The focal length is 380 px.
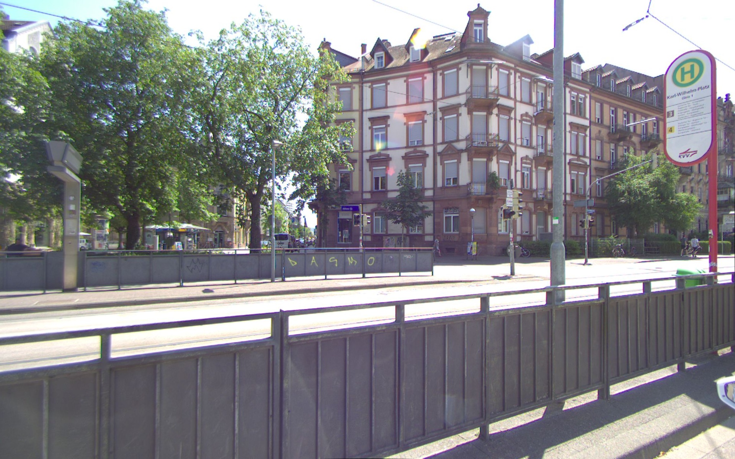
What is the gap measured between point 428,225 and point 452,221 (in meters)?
2.04

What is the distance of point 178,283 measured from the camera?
10128mm

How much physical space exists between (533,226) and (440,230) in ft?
28.4

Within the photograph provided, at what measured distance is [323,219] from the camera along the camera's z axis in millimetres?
30899

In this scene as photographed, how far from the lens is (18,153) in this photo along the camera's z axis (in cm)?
1438

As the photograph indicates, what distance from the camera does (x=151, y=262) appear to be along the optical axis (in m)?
9.99

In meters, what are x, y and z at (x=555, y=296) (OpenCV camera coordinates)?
(4.58, 1.53, 9.34)

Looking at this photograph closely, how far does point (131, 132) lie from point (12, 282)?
37.6ft

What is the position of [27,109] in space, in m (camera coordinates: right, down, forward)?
(-13.69, -4.73, 15.06)

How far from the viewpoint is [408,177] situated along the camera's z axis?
28.8m

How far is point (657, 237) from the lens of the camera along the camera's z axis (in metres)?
39.0

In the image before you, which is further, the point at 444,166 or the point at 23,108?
the point at 444,166

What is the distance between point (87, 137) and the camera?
15.8 metres

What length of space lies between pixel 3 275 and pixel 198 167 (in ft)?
31.9

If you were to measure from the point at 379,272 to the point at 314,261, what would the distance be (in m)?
2.45

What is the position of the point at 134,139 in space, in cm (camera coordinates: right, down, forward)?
(-1106, -422, 1771)

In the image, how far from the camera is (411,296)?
909 centimetres

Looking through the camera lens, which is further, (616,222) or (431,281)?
(616,222)

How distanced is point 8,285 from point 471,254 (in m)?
25.1

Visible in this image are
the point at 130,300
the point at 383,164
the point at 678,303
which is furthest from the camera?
the point at 383,164

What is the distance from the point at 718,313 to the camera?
4.53 metres

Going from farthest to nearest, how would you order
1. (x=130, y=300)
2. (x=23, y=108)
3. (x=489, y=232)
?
(x=489, y=232)
(x=23, y=108)
(x=130, y=300)

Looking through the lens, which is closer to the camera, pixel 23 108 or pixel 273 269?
pixel 273 269
